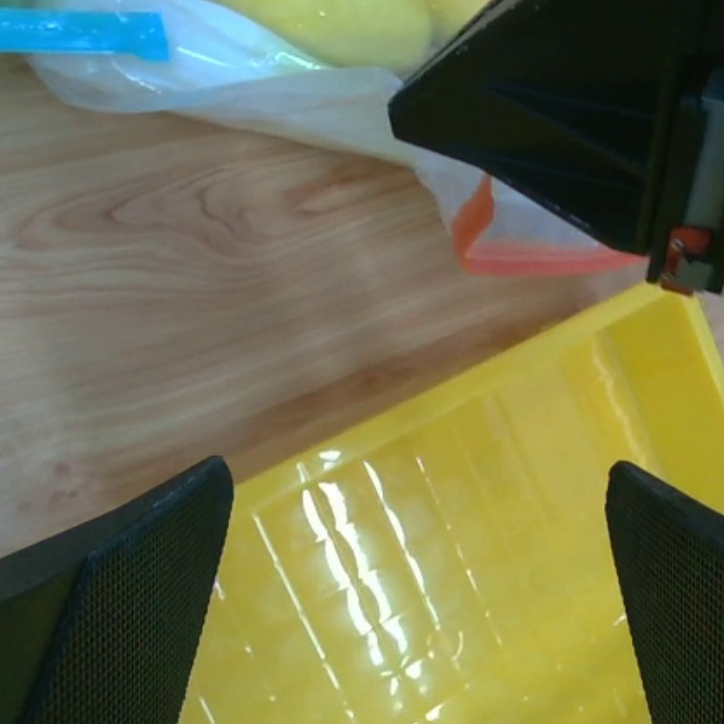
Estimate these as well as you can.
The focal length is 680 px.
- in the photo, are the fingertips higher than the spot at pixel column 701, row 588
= yes
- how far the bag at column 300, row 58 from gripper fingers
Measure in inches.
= 8.6
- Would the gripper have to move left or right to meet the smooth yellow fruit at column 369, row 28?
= left
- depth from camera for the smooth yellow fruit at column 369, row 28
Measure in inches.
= 11.6
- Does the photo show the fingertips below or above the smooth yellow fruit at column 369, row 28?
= below
